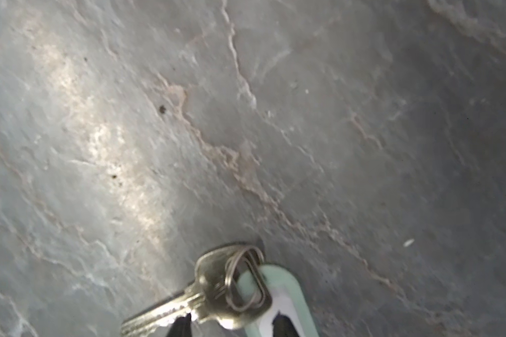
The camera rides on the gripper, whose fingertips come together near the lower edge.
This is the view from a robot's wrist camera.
- Tell me which way, left or right, the TCP should go for the pale white tag @ (296, 323).
- right
- How far should I advance the hand so its fingertips are level with the pale white tag @ (296, 323)?
- roughly 12 mm
- How far to the side of the end effector does the keys @ (202, 296) lie?
- left 8 mm
- In the direction the gripper is pointing, how far off is the keys @ (202, 296)?
- roughly 15 mm
